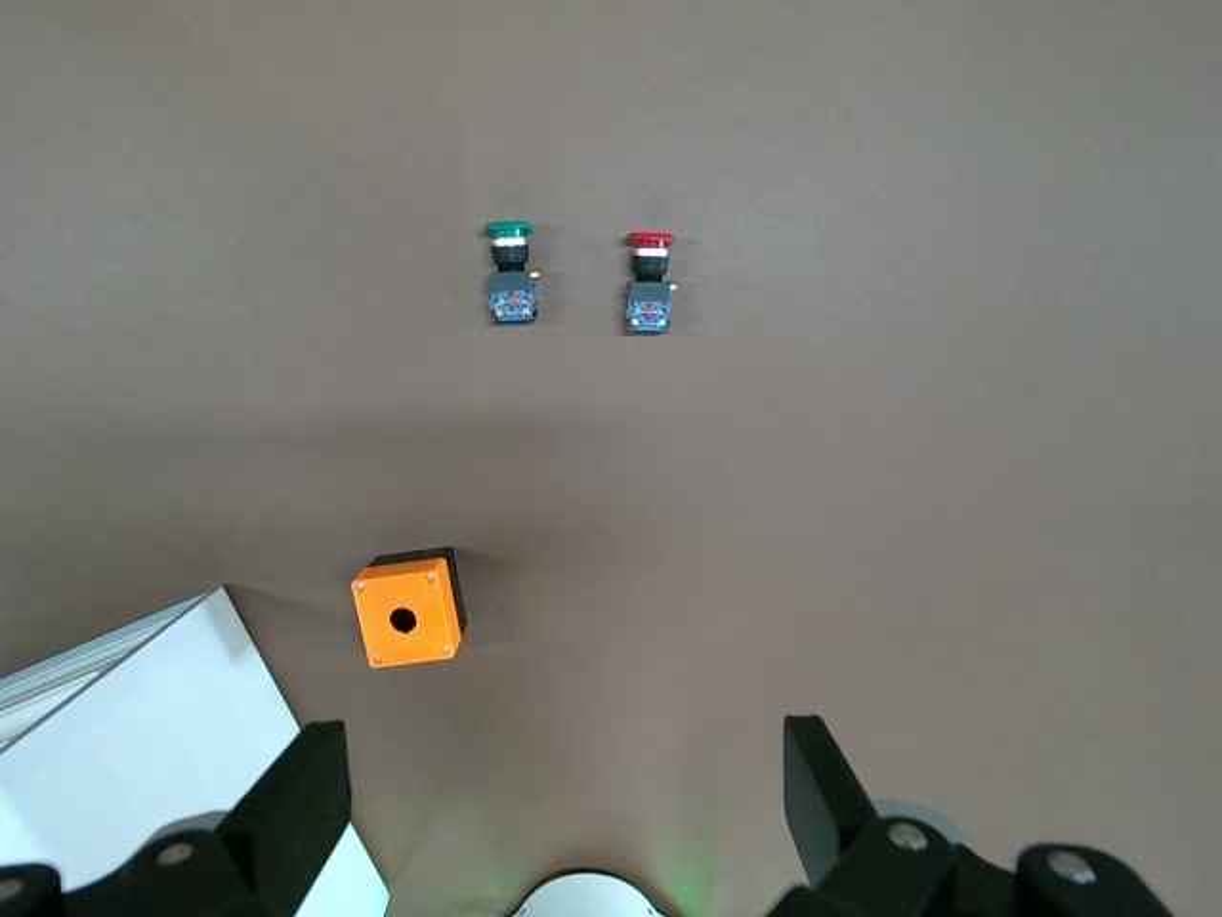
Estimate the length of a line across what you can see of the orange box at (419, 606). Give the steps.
Actual size ≈ 8.4 cm
Opposite edges: (357, 614), (461, 601)
Size in pixels = √((461 − 357)² + (614 − 601)²) = 105 px
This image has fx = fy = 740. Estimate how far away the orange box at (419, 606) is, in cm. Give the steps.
Distance = focal length × actual size ÷ size in pixels = 740 × 8.4 ÷ 105 = 59.2 cm
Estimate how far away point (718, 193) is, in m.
0.591
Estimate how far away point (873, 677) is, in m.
0.677
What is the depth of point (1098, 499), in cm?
64.2
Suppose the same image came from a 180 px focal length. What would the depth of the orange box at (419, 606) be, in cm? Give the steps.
Distance = focal length × actual size ÷ size in pixels = 180 × 8.4 ÷ 105 = 14.4 cm
